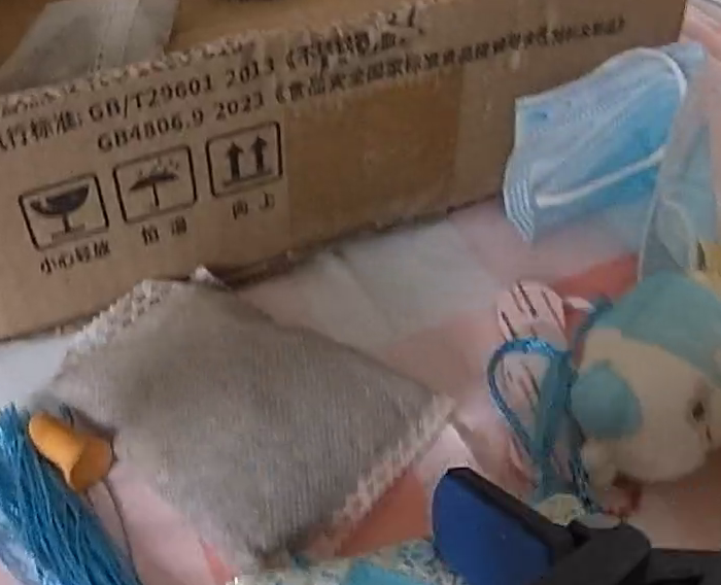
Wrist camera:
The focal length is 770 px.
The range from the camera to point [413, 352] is 213 mm.
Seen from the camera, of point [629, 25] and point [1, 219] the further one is point [629, 25].
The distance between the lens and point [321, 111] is 196 mm.
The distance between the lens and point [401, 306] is 225 mm.
